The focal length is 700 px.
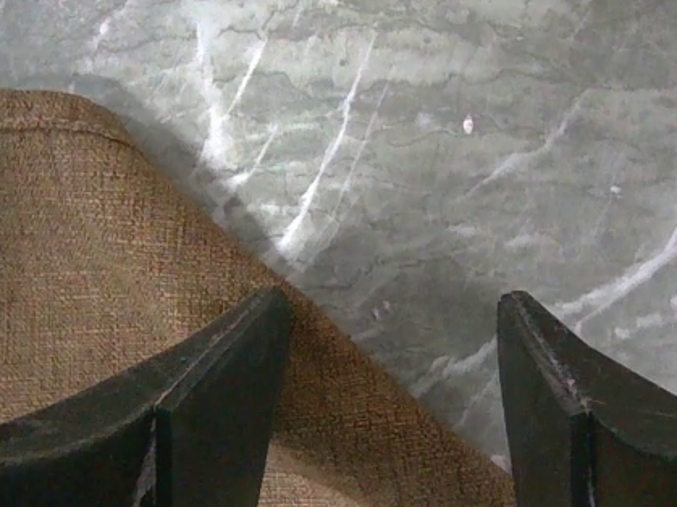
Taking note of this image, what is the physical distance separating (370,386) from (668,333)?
0.07m

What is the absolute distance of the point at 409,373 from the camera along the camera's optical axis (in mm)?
157

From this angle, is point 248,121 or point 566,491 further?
point 248,121

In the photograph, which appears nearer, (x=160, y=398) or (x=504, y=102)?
(x=160, y=398)

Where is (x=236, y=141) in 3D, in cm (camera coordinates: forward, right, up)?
(16.0, -2.2, 2.5)

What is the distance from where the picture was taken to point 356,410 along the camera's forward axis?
15.2 cm

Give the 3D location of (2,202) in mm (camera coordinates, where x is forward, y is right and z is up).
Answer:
(169, -76, 12)

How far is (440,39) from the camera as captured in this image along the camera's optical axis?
0.492ft

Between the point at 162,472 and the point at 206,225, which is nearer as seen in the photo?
the point at 162,472

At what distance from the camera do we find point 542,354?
10.0cm

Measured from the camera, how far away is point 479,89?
149 millimetres

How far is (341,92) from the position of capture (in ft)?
0.51

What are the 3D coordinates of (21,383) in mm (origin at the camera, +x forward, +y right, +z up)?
(172, -72, -30)

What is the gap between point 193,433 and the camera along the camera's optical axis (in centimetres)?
9.3

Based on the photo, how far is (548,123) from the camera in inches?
5.79

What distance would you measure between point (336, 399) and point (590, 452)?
88 millimetres

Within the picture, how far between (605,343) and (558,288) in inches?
0.62

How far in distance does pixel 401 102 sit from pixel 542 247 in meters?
0.04

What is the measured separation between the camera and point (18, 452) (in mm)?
67

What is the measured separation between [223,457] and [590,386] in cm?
5.4

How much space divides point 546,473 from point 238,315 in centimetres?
6.2
